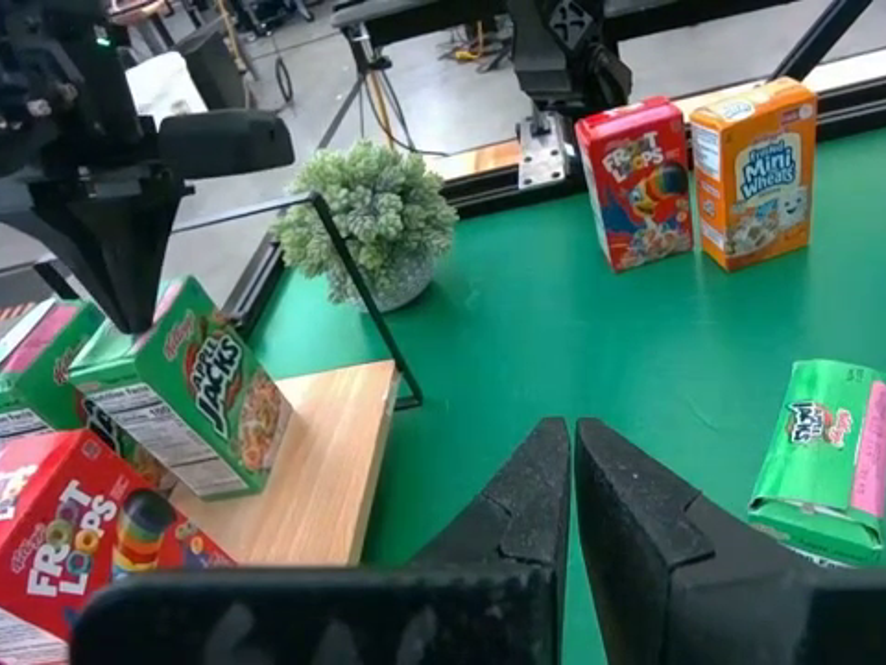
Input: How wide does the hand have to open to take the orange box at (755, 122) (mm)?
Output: It's about 81 millimeters across.
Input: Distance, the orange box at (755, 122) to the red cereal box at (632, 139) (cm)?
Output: Straight line: 8.4 centimeters.
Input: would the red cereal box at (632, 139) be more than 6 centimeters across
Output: yep
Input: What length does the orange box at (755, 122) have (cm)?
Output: Looks like 12.6 centimeters.
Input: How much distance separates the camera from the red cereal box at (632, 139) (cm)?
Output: Somewhere near 43.5 centimeters.
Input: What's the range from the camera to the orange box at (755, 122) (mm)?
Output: Approximately 397 millimeters.
